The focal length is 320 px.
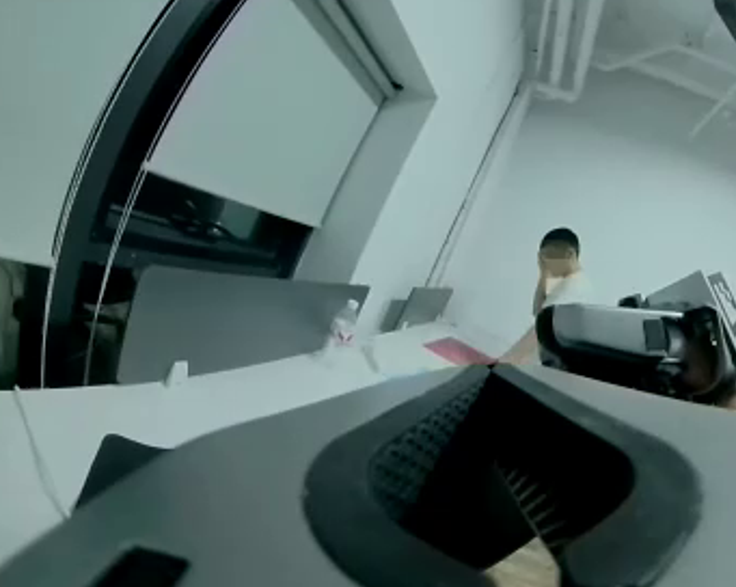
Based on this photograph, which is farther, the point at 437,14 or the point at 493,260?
the point at 493,260

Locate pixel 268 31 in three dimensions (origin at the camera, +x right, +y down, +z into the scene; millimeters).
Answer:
(-289, -599, 657)

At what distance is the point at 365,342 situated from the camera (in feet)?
4.370

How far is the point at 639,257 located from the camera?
1.636 metres

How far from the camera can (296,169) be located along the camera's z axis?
3.272ft

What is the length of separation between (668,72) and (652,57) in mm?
175

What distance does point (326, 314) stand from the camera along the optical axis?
1016mm

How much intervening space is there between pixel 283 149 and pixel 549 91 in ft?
6.284

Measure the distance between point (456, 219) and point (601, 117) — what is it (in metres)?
1.344

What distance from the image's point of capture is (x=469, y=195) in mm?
1939

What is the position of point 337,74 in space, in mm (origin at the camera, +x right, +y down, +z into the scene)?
(-134, -656, 892)

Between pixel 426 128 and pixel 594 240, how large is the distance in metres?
1.470

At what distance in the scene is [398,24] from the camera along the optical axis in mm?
717

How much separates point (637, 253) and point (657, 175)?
23.59 inches

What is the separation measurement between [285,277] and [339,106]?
63.3 cm

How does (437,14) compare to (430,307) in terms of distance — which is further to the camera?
(430,307)

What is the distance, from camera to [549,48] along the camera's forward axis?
143.7cm

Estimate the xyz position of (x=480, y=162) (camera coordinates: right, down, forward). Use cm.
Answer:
(68.1, -82.1, 186.3)

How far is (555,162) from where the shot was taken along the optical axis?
1.843m

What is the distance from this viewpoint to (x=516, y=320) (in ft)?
6.615

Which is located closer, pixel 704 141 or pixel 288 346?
pixel 288 346
